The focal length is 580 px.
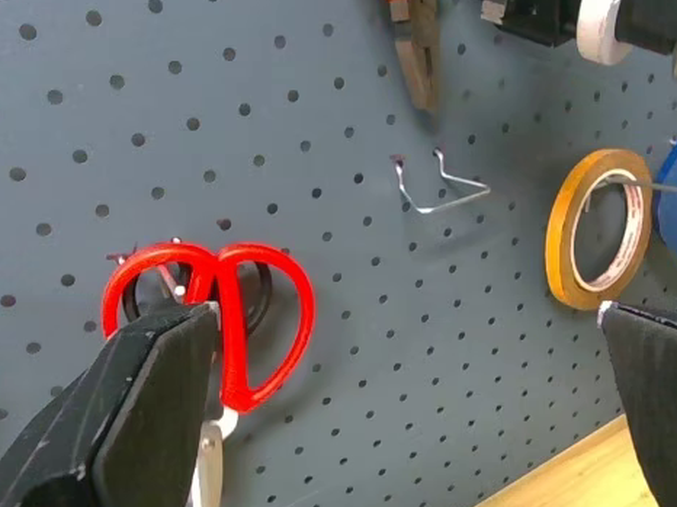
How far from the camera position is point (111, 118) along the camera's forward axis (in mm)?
229

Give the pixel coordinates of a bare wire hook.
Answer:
(423, 211)

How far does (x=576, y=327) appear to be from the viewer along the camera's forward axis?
0.387m

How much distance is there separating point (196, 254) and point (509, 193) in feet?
0.596

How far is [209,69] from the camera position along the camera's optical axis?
0.238 m

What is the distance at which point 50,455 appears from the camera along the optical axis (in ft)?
0.208

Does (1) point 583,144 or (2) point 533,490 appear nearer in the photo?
(1) point 583,144

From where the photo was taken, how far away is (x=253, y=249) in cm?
23.3

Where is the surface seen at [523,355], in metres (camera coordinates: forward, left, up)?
(0.372, -0.122, -0.068)

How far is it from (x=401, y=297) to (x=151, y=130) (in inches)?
6.04

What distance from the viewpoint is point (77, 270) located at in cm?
24.2

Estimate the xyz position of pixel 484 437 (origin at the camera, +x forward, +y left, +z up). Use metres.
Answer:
(0.384, -0.099, -0.127)

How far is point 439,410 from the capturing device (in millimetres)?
360

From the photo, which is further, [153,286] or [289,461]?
[289,461]

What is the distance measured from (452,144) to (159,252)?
0.515 ft

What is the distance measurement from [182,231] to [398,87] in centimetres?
12.0

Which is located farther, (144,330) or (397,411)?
(397,411)

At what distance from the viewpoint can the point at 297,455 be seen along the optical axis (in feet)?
1.054
